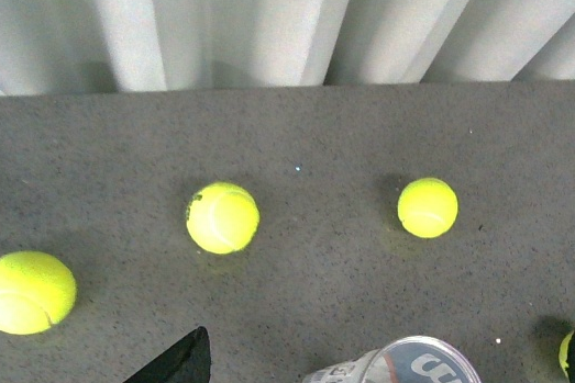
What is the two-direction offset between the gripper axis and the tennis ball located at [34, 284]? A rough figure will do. It's 25 cm to the left and 12 cm down.
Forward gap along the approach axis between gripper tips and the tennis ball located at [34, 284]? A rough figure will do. Something like 20 cm.
